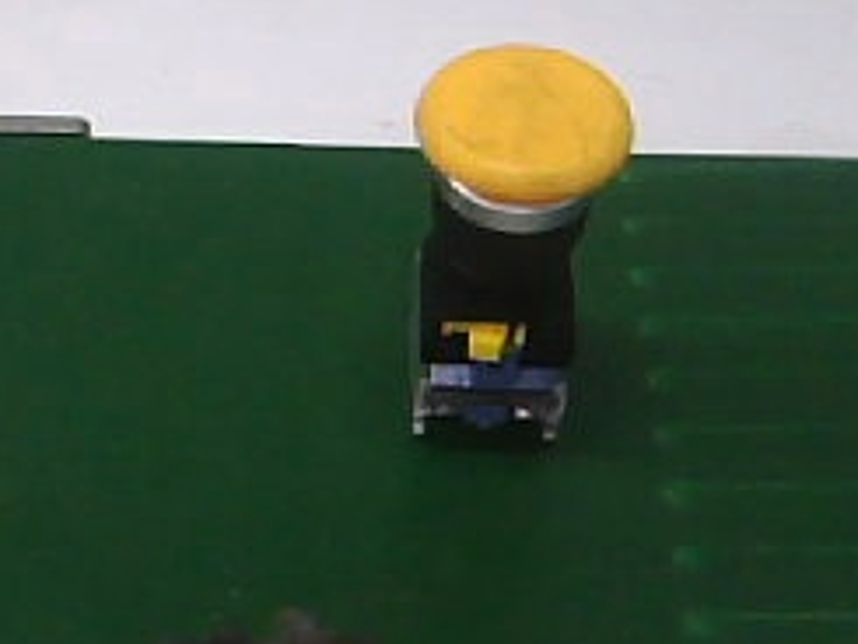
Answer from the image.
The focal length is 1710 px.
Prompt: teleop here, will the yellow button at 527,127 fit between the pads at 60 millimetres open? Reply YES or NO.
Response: YES.

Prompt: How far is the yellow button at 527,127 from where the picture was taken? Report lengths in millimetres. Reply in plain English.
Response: The camera is 304 millimetres from the yellow button at 527,127.

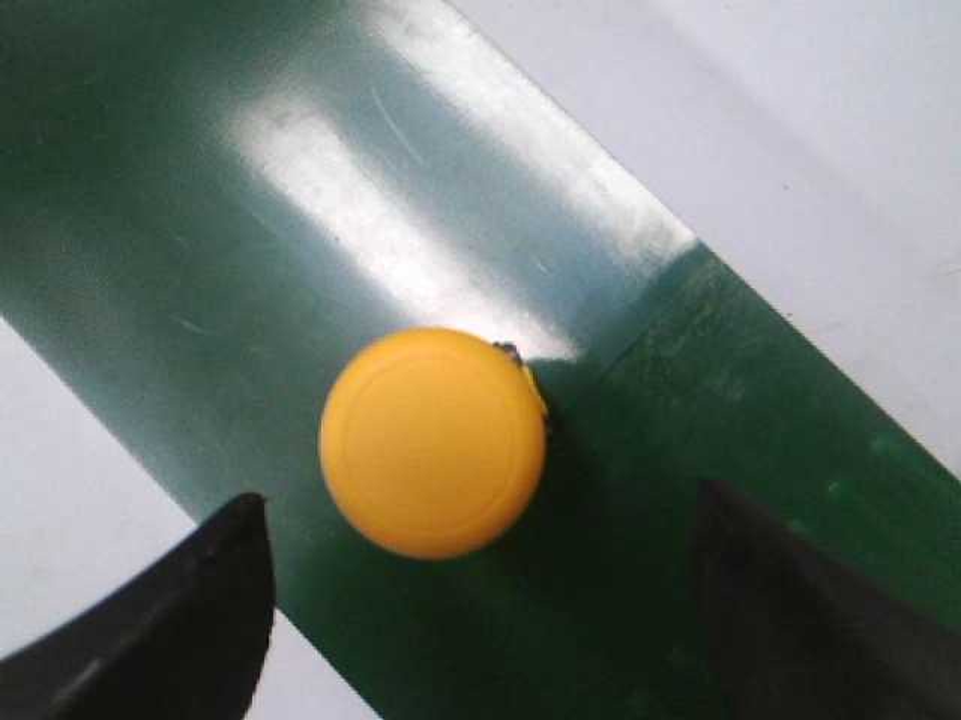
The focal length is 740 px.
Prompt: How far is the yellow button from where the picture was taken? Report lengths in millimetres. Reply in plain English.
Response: The camera is 124 millimetres from the yellow button.

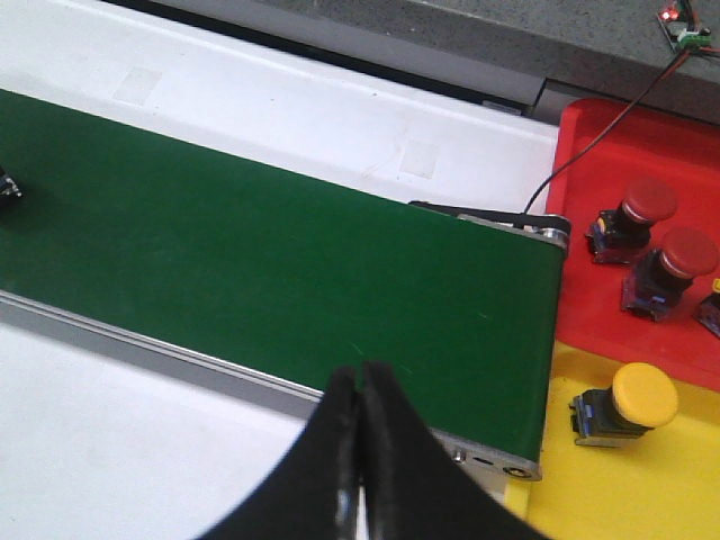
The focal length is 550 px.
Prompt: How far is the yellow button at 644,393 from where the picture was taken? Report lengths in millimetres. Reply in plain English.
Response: The camera is 322 millimetres from the yellow button at 644,393.

